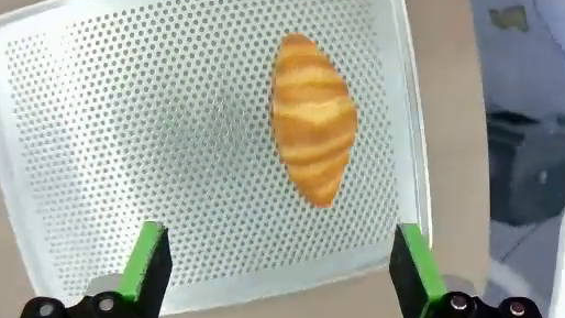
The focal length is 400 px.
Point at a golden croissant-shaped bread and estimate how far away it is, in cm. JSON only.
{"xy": [312, 119], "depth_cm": 30.5}
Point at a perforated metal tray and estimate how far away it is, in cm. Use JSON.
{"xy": [95, 123], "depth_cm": 32.9}
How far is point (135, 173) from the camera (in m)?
0.338
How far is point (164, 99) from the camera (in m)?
0.335
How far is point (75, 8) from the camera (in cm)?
31.5
